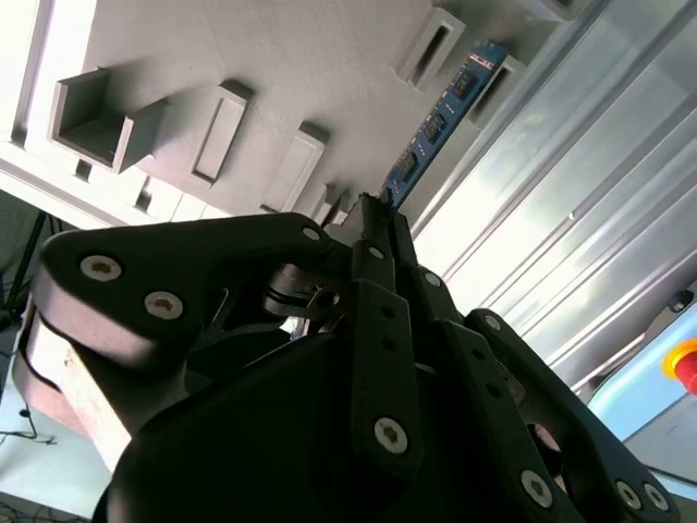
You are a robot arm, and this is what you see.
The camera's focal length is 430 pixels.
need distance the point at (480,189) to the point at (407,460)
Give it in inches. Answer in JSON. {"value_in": 8.9}
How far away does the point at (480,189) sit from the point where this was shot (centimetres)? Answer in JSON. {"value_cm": 26.5}
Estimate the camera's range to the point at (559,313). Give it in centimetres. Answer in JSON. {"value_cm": 31.1}
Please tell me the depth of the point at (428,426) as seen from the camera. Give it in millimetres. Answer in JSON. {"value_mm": 81}
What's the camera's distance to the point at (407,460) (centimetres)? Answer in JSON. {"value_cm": 6.4}
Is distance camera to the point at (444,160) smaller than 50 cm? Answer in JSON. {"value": true}
